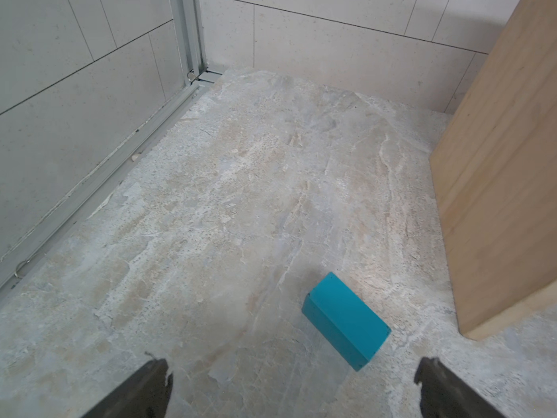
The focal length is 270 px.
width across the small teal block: 3.3 cm
